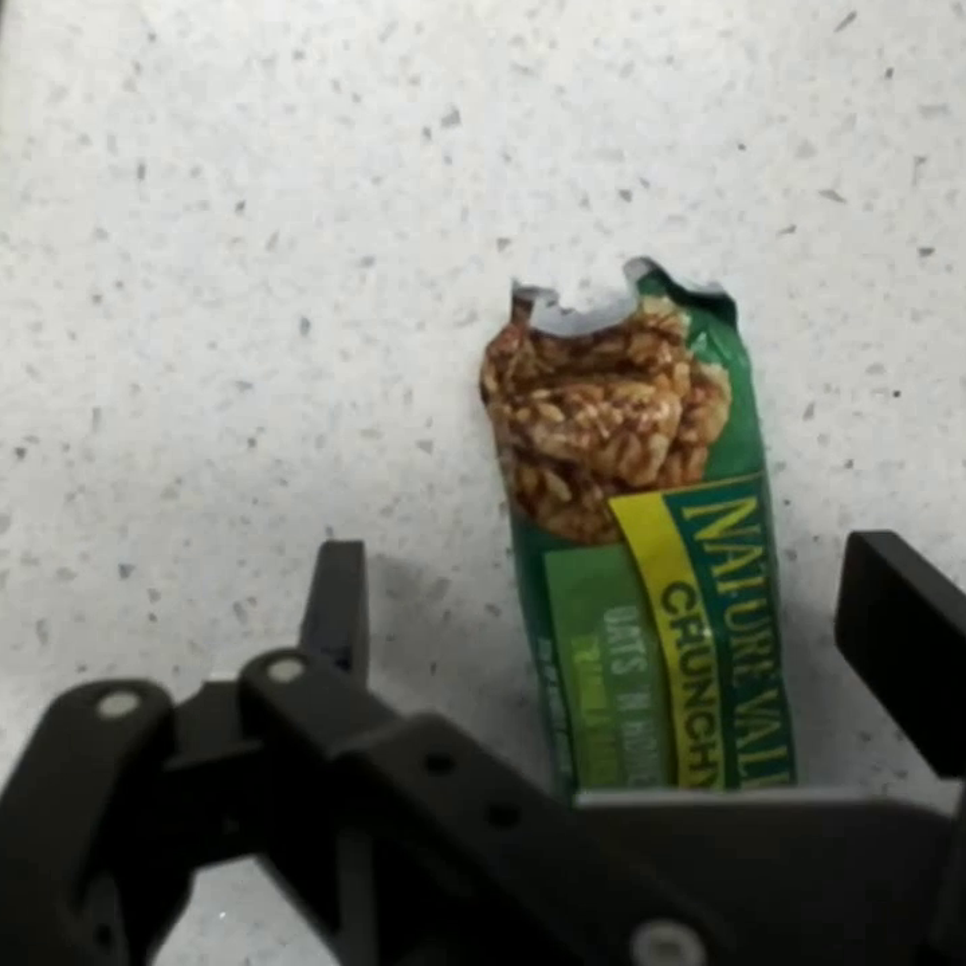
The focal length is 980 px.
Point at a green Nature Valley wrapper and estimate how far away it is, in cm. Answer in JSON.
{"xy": [613, 384], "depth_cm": 14.7}
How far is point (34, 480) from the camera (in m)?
0.172
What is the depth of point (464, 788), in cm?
8.7
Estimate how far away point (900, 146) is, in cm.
16.0
